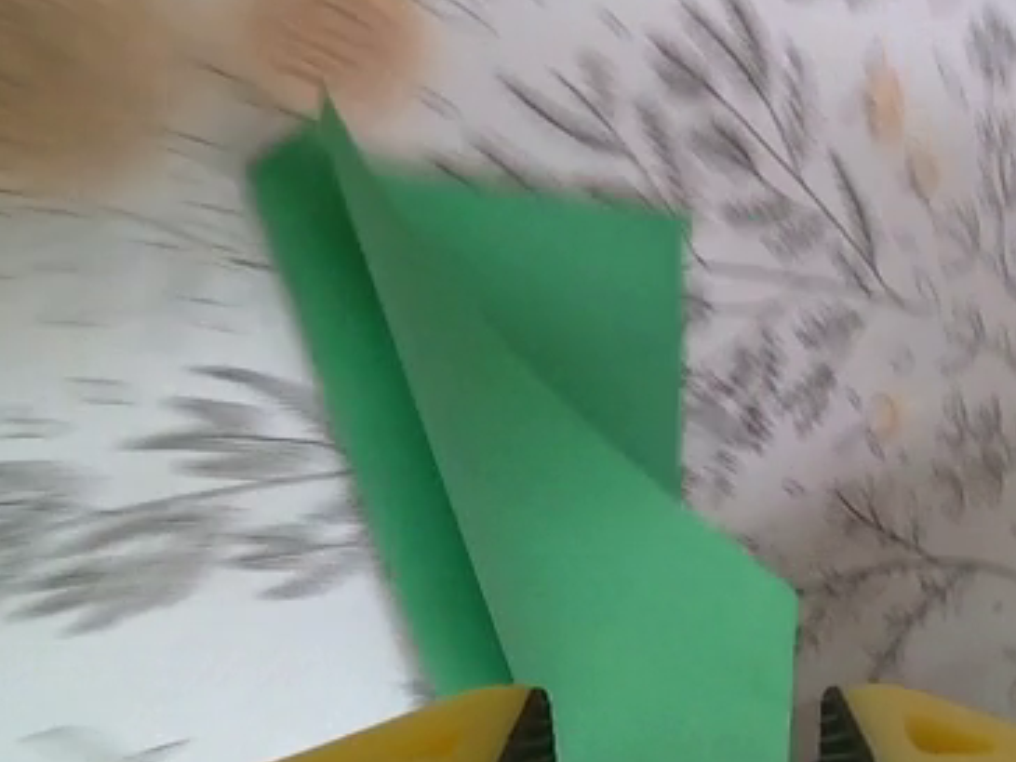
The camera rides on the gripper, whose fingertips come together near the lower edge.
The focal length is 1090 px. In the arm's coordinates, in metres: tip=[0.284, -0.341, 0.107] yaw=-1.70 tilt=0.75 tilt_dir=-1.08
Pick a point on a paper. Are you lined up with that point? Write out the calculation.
Paper: pixel (548, 503)
Spot straight below the gripper: (324, 542)
Offset right in the picture ~ 0.022 m
Offset up in the picture ~ 0.008 m
Picture right, in the arm's axes = (cos(yaw), sin(yaw)) = (cos(-1.70), sin(-1.70)) = (-0.129, -0.992)
Picture up, in the arm's axes = (-sin(yaw), cos(yaw)) = (0.992, -0.129)
Move = offset right * picture right + offset up * picture up = 0.022 * (-0.129, -0.992) + 0.008 * (0.992, -0.129) = (0.005, -0.023) m
New position = tip + move = (0.284, -0.341) + (0.005, -0.023) = (0.289, -0.364) m
Distance to move = sqrt(0.005**2 + (-0.023)**2) = 0.024 m
Lined up (within 0.02 m)? 0.024 >= 0.02, so no
